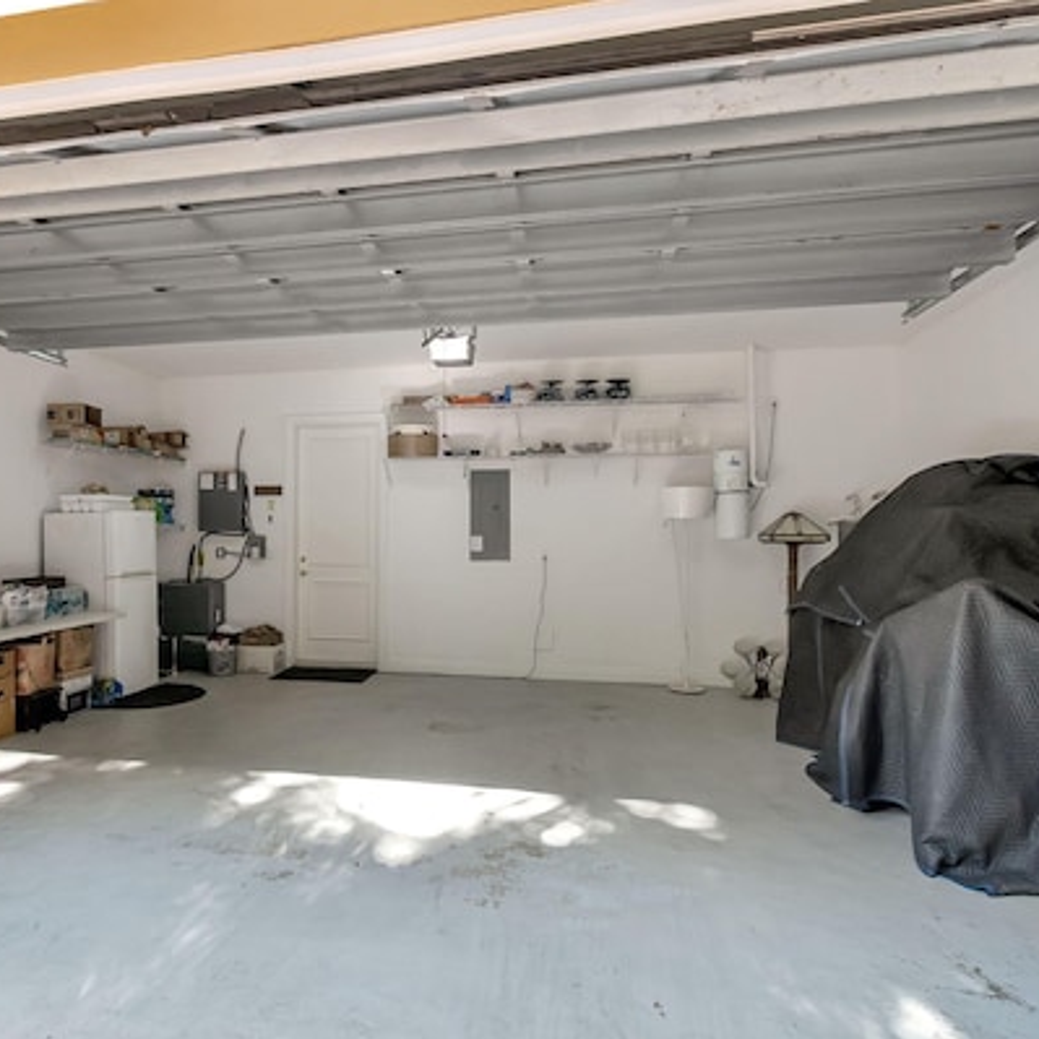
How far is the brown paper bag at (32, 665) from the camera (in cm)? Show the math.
Edges: (34, 640), (34, 693)
Actual size ~ 36.7 cm
Size in the image = 693 - 640 = 53 px
Focal length ~ 740 px
Depth = focal length * actual size / size in the image = 740 * 36.7 / 53 = 512.4 cm
